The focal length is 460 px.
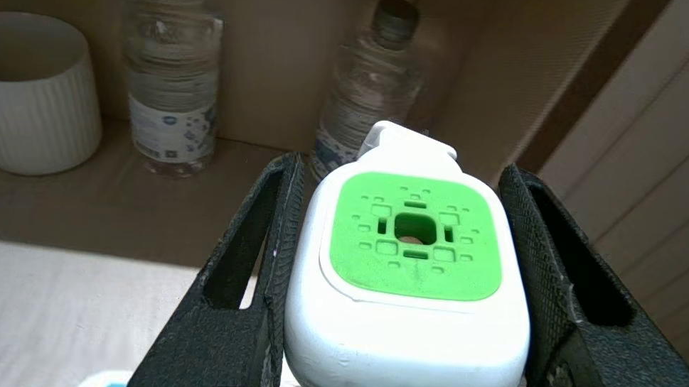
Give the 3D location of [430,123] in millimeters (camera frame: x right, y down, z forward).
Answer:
(81, -66, 433)

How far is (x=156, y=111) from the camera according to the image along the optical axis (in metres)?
0.370

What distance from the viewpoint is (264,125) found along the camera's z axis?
1.521 ft

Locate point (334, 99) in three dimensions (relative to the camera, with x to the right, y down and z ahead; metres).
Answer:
(-0.008, -0.077, 0.378)

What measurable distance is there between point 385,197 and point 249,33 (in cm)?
34.3

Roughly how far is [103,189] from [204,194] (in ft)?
0.276

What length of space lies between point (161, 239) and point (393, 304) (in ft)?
1.113

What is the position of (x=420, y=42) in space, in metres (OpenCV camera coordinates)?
(0.066, -0.132, 0.398)

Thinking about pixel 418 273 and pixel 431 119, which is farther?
pixel 431 119

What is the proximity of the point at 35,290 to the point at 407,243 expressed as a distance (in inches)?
13.54

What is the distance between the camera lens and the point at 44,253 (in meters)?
0.356

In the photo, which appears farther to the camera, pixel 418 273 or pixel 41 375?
pixel 41 375

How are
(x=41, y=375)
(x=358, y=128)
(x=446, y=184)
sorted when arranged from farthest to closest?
1. (x=358, y=128)
2. (x=41, y=375)
3. (x=446, y=184)

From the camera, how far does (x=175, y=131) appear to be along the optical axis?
384 millimetres

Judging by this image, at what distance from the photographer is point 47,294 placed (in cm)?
33.6

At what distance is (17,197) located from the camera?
0.385 metres

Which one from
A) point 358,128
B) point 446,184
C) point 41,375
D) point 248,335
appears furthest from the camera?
point 358,128

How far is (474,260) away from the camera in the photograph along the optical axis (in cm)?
9.1

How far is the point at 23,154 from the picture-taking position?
38.1 cm

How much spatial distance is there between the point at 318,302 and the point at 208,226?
0.335 meters

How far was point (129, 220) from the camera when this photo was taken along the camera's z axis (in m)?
0.390

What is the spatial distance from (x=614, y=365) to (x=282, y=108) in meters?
0.406

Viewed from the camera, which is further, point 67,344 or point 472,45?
point 472,45
